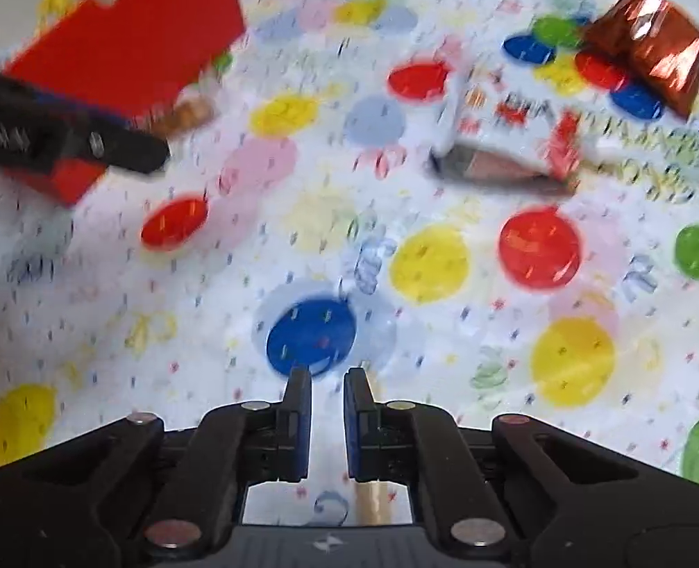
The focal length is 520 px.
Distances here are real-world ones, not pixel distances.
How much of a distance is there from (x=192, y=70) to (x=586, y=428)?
337mm

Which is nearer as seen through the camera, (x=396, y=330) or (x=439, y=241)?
(x=396, y=330)

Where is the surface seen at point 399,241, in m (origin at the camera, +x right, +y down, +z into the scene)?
(0.025, -0.021, 0.259)

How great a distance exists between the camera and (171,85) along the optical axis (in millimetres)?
331

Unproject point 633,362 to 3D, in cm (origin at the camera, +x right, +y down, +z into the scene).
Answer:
(13.0, 3.7, 21.1)

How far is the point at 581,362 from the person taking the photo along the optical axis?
0.703 feet

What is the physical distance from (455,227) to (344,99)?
0.121 metres

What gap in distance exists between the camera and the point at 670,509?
0.056 m

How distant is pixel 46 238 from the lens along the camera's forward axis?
28.4cm

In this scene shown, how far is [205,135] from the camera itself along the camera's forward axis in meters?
0.315

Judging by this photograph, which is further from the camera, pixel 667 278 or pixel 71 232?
pixel 71 232

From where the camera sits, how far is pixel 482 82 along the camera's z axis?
268 mm

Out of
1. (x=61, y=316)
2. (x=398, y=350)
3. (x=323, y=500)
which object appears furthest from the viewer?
(x=61, y=316)

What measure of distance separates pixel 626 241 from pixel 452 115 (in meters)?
0.115

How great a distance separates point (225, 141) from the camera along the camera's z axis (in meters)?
0.309

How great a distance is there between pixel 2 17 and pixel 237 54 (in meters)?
0.291

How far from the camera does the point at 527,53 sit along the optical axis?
333mm

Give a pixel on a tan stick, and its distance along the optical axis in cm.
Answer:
(371, 505), 19.4 cm
